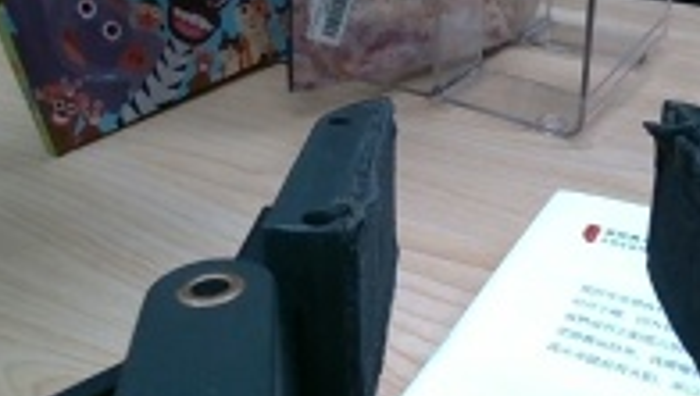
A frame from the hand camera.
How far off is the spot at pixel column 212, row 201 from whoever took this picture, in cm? 33.5
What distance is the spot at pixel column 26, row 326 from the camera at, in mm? 278
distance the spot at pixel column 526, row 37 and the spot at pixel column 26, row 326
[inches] 12.5
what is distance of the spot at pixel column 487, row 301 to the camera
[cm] 20.7
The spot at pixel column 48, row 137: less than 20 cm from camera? No
